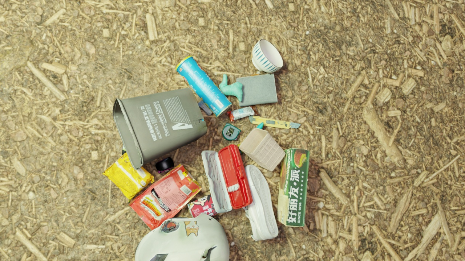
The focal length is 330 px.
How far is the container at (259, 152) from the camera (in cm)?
107.0
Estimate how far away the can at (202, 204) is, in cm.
105.1
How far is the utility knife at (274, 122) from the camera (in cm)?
113.9
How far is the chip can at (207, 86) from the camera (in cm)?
108.9
